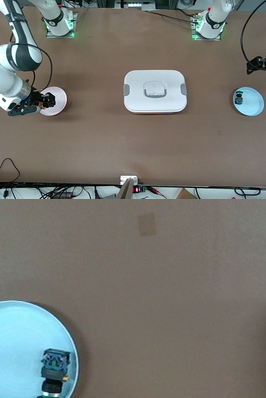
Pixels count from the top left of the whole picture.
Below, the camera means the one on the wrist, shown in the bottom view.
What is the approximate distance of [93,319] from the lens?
568 mm

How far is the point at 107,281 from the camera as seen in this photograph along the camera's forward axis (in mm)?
564

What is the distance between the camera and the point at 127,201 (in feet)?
1.83

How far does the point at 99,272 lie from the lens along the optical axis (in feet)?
1.85

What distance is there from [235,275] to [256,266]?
0.03 m

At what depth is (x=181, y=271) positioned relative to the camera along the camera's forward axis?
1.819 feet

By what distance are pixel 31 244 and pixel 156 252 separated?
0.18m

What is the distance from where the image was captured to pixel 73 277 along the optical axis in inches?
22.36

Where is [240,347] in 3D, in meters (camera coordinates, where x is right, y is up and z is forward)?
(0.157, -0.071, 0.551)

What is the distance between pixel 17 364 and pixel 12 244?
17.5 cm

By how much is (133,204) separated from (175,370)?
0.799 ft

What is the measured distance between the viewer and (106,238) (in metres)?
0.56

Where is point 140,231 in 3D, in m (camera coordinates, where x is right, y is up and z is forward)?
(0.011, 0.092, 0.557)

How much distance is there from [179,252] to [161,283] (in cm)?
4.9

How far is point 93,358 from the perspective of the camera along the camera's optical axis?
22.44 inches

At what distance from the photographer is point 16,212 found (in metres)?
0.57

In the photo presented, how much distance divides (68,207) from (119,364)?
0.765 feet

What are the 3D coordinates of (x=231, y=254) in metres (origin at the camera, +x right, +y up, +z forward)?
(0.138, 0.061, 0.548)
